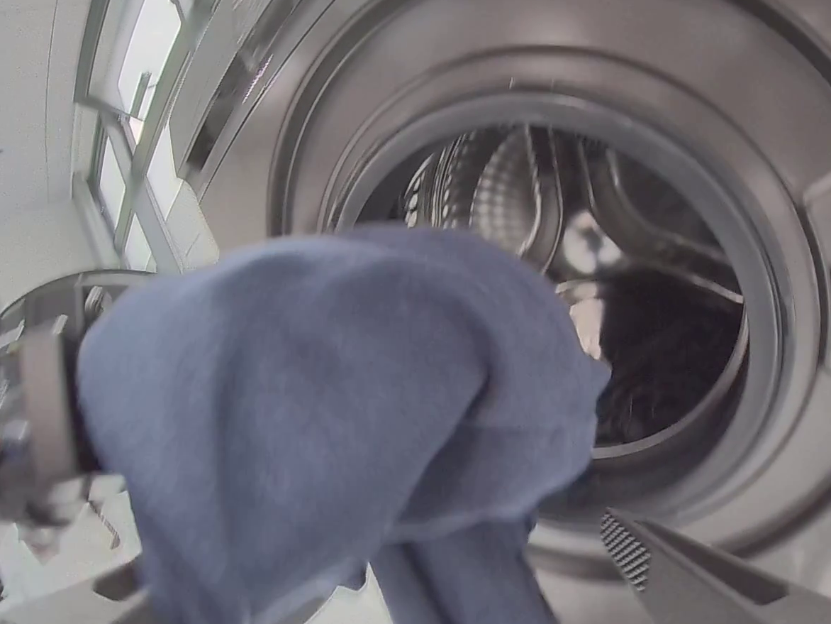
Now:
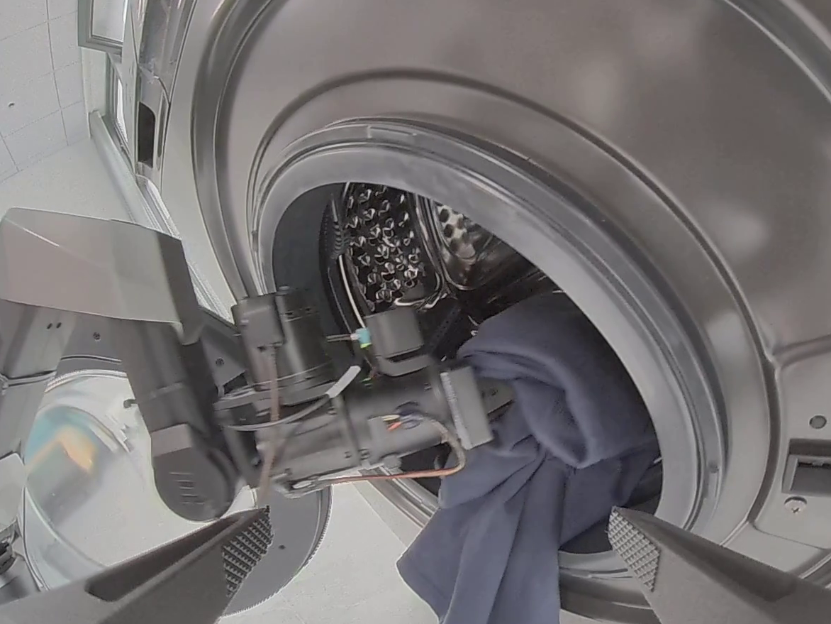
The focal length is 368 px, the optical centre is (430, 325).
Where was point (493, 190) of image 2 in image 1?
[611, 115]
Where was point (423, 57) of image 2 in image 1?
[563, 34]
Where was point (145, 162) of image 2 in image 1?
[193, 163]
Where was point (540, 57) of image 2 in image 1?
[644, 34]
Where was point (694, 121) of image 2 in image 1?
[729, 62]
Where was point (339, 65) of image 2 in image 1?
[487, 39]
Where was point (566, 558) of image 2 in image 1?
[648, 506]
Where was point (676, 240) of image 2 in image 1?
[729, 131]
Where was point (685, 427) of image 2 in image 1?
[757, 274]
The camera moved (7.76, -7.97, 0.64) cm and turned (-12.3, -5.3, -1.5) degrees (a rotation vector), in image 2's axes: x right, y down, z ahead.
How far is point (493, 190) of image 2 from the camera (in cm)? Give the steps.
In image 1: (611, 115)
Lens distortion: too large to triangulate
Depth by eye: about 10.4 cm
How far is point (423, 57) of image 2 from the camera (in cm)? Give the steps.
In image 1: (563, 34)
Lens distortion: too large to triangulate
Depth by eye: about 9.2 cm
